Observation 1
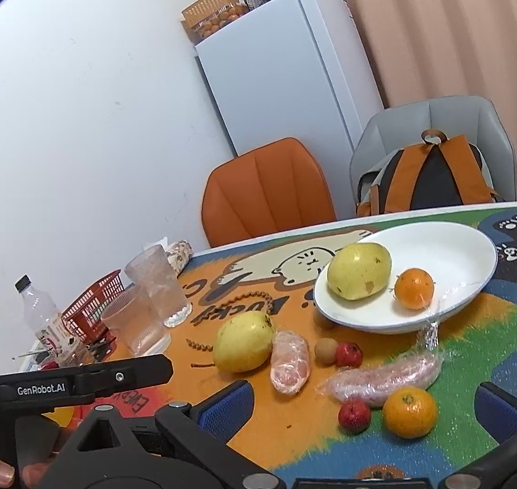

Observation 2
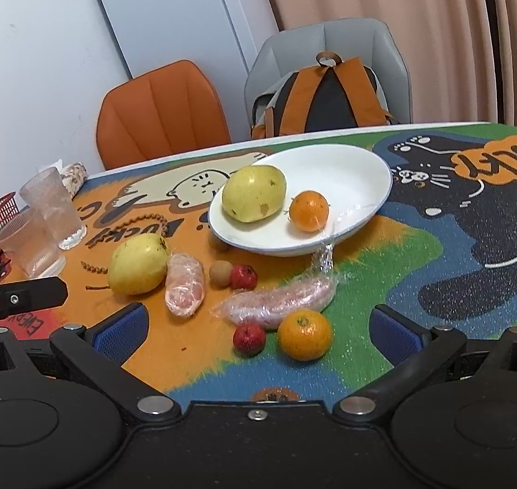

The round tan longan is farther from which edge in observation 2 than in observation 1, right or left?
Right.

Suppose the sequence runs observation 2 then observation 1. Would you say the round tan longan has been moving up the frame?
No.

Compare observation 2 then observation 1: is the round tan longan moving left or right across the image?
Right.

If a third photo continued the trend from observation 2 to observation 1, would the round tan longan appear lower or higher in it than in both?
Lower.

